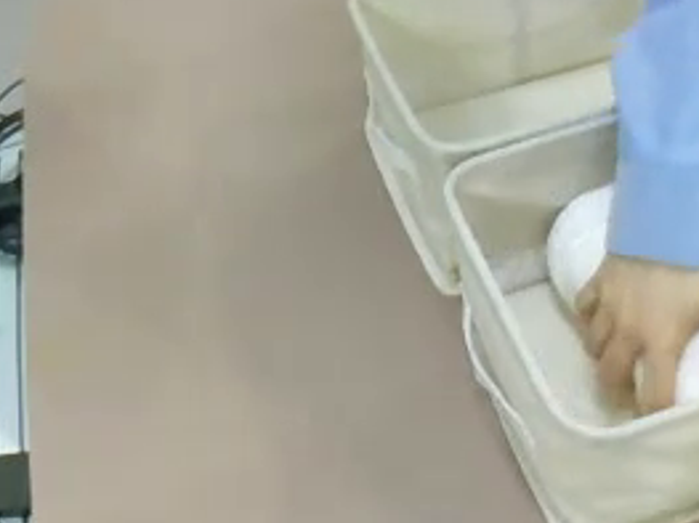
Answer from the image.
Q1. Guess how far pixel (187,444) is from the lens.
A1. 25.8 inches

Q2. Guess how far pixel (466,280) is from the lens.
A2. 23.8 inches

Q3. Guess how far pixel (548,57) is from the lens.
A3. 32.8 inches

Q4. Guess how far pixel (49,396) is from the lens.
A4. 27.6 inches

